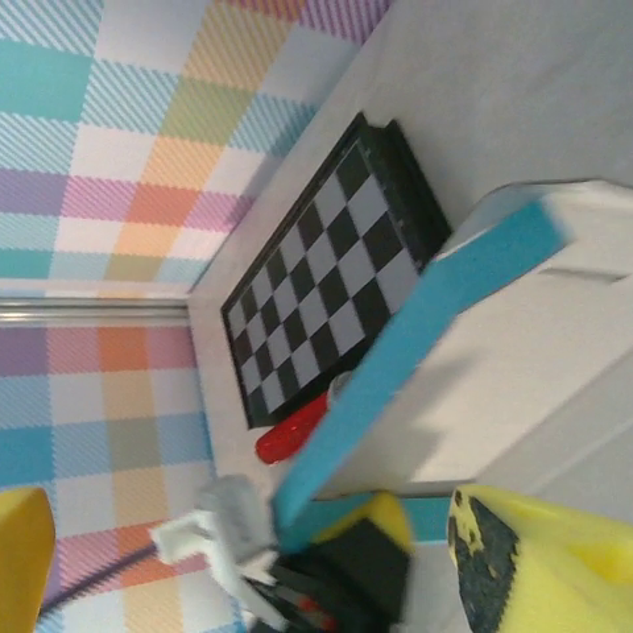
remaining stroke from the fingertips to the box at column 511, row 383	14.2 cm.
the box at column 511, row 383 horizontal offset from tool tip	12.8 cm to the right.
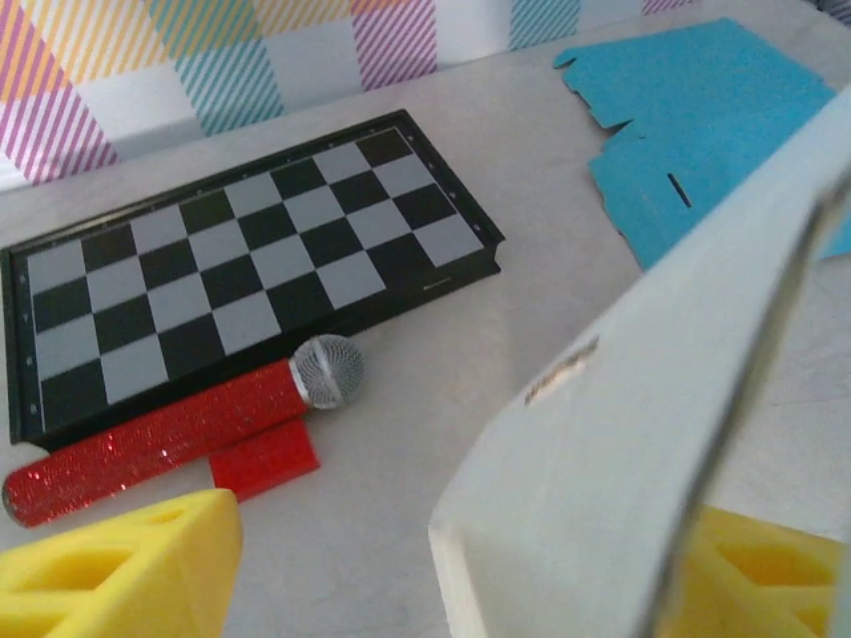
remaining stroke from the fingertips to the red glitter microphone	19.5 cm.
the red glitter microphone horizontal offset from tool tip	15.4 cm to the left.
